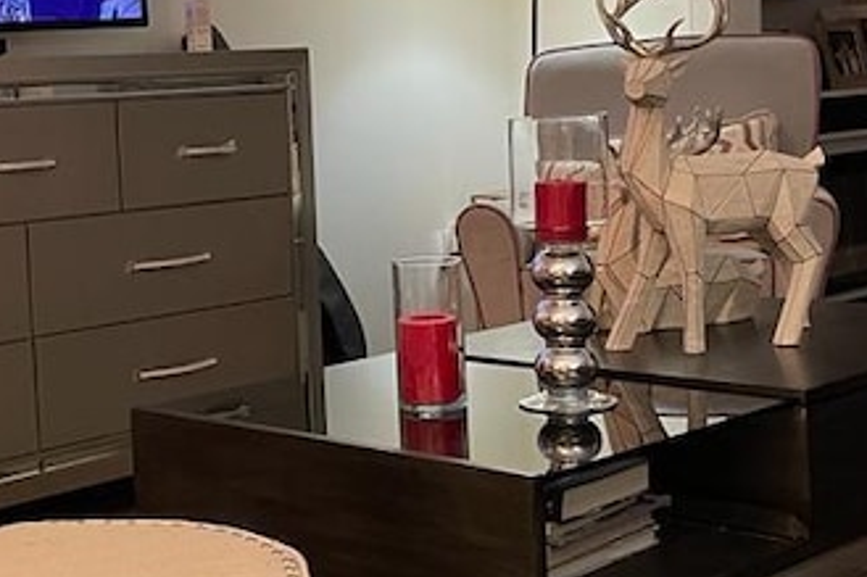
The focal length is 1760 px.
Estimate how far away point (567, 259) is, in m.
2.248
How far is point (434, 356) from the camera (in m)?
2.285
